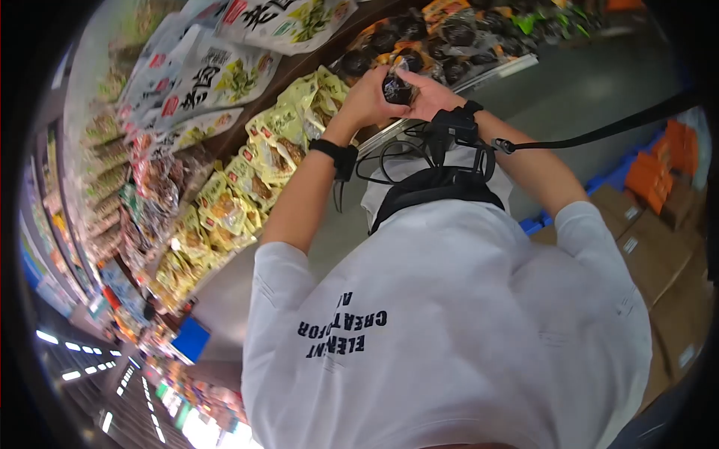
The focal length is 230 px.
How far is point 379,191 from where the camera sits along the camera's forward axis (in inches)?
21.09

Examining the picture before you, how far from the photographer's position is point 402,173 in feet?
1.825

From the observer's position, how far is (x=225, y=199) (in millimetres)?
653

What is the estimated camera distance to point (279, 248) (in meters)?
0.285

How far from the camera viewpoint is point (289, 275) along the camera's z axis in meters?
0.266

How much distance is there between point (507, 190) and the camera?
467 mm

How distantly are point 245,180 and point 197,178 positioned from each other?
0.167 m

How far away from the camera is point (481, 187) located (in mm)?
332

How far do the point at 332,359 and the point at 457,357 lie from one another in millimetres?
104

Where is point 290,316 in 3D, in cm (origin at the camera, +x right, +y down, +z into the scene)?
(-8.9, 9.5, 22.7)

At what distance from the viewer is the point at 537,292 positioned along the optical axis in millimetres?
166

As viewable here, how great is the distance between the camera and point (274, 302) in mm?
237

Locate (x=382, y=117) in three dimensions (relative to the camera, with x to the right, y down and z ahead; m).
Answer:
(0.019, -0.193, 0.364)

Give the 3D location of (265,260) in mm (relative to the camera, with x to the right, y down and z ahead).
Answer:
(-137, 40, 273)

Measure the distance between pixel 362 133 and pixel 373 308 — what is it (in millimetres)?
528

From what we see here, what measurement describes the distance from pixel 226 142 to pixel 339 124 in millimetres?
415
